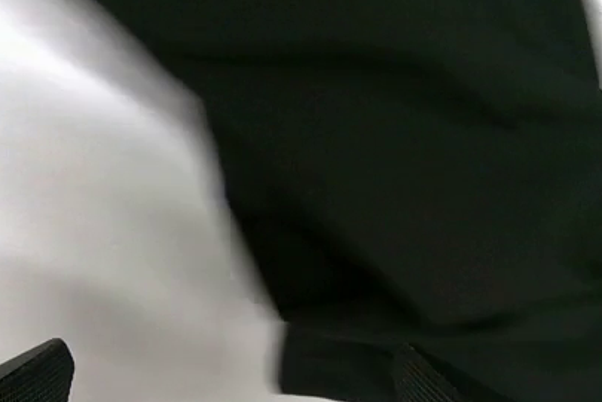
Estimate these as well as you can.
the trousers at (448, 176) lateral displacement:
78 mm to the right
the trousers at (448, 176) observed depth:
218 mm
